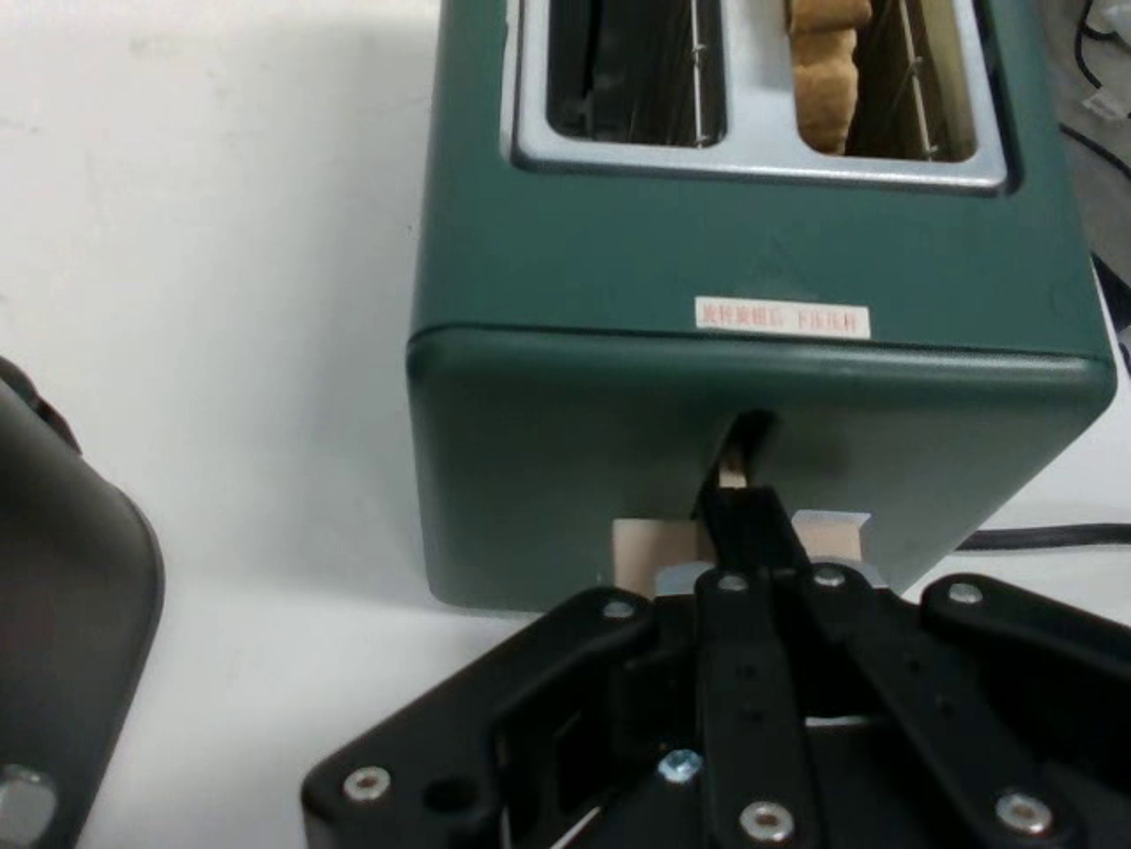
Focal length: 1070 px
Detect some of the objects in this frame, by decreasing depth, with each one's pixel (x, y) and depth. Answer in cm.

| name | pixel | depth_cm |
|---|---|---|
| black power cord | [1085, 535] | 34.0 |
| black metal object | [82, 570] | 25.9 |
| bread slice | [826, 75] | 21.0 |
| green toaster | [635, 252] | 18.7 |
| black metal object | [548, 627] | 14.1 |

